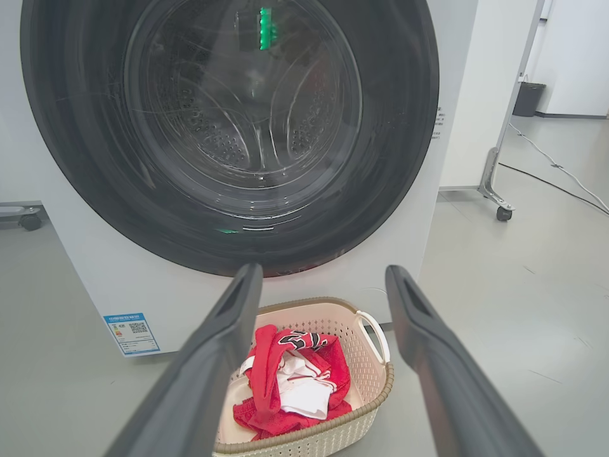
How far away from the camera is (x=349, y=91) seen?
1.371 ft

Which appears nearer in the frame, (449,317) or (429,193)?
(429,193)

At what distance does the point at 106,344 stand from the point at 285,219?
1.359ft

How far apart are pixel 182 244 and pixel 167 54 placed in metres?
0.245

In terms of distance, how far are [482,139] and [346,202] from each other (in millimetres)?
867

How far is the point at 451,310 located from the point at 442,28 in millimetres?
652

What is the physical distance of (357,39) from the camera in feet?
1.240

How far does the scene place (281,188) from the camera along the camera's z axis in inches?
18.90

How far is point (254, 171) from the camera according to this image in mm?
479

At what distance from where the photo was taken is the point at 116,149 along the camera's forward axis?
41.0cm

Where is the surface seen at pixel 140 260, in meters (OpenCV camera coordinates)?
(-0.258, 0.051, 0.505)

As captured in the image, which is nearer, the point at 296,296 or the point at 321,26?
the point at 321,26

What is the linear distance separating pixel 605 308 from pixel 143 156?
121.1 cm

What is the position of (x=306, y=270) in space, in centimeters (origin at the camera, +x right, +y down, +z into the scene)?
(0.4, 6.8, 50.0)

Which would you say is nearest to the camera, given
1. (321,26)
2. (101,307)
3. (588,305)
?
(321,26)

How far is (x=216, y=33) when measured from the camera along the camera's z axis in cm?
39.6

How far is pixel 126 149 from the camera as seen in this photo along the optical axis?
41.6 centimetres

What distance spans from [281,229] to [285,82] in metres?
0.202

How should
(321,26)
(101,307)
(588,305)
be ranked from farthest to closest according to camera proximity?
(588,305)
(101,307)
(321,26)

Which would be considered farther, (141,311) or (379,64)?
(141,311)

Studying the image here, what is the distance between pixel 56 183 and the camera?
44.6 cm

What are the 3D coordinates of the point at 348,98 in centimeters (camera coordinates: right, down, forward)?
(6.1, -17.5, 42.3)

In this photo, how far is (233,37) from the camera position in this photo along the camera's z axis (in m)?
0.400
